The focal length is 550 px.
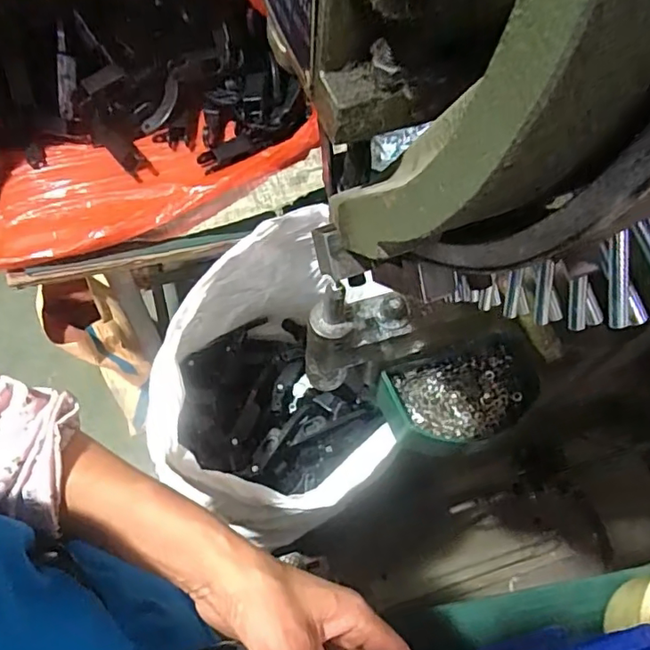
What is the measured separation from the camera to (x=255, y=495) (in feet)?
1.814

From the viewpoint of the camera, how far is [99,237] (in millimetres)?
640

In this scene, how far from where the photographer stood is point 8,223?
0.670 meters

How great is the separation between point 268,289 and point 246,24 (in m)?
0.315

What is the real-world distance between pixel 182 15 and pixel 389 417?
51.1 centimetres

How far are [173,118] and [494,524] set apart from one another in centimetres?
96.6

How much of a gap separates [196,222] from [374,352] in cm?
31.4

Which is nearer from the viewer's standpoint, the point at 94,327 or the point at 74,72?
the point at 74,72

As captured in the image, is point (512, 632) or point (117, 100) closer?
point (512, 632)

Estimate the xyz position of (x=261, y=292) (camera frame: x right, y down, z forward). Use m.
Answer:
(-0.091, -0.044, 0.771)

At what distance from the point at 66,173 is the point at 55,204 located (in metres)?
0.050

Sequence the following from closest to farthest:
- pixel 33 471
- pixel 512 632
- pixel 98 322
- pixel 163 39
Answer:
pixel 33 471 < pixel 512 632 < pixel 163 39 < pixel 98 322

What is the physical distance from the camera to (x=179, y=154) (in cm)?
72.9

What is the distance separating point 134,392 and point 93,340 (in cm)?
17.8

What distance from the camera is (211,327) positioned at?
2.704ft

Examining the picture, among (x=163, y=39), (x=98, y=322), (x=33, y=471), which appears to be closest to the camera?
(x=33, y=471)

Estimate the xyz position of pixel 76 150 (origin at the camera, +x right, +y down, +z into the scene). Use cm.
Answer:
(-32.9, -22.8, 72.4)

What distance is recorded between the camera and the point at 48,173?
0.707 m

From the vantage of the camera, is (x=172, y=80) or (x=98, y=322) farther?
(x=98, y=322)

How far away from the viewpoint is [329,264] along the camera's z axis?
0.233m

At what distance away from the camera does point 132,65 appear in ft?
2.221

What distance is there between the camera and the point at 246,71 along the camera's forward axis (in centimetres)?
70.5

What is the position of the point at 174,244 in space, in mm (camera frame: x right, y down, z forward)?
(-189, -99, 682)
